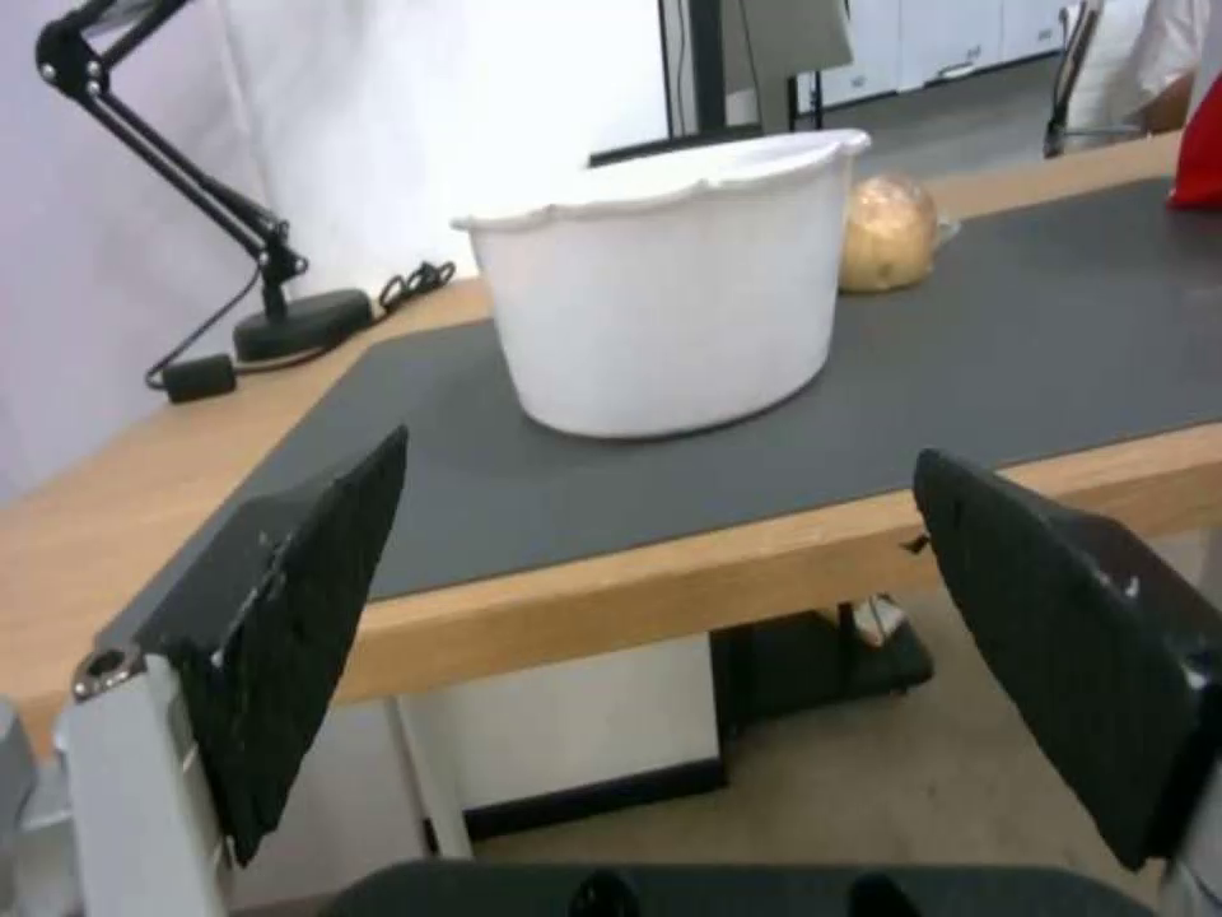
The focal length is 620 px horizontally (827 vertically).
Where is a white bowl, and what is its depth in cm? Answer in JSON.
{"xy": [663, 284], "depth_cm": 28.1}
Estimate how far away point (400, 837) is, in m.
1.09
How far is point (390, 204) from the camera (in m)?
0.82
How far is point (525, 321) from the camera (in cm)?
31.7
